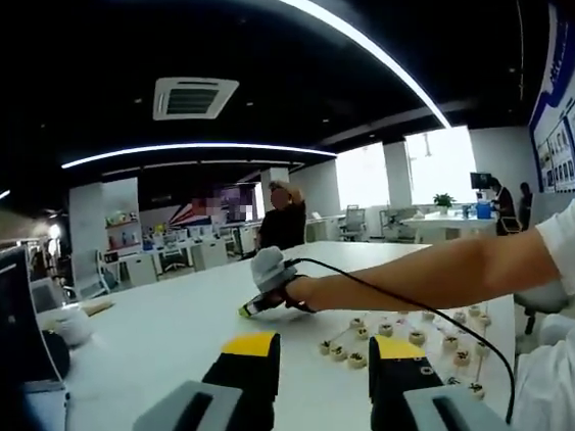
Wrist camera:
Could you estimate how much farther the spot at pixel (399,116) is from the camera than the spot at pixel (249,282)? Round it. about 2.9 m
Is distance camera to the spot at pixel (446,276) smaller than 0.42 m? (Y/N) Y
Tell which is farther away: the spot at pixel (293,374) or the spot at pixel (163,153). the spot at pixel (163,153)
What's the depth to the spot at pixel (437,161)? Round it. about 3.8 m
